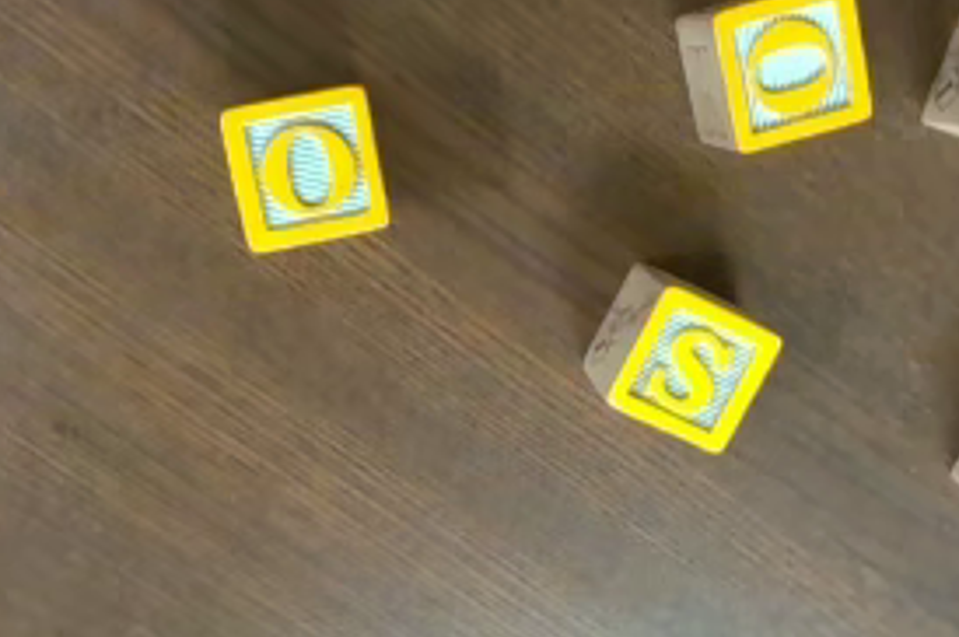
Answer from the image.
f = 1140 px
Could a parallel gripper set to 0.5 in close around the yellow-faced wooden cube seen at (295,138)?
nope
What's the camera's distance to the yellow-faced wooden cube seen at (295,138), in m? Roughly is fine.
It's roughly 0.23 m from the lens.
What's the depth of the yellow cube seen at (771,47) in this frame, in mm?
Its depth is about 237 mm.
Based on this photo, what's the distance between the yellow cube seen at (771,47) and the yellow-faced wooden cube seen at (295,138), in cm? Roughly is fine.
Straight line: 10 cm.
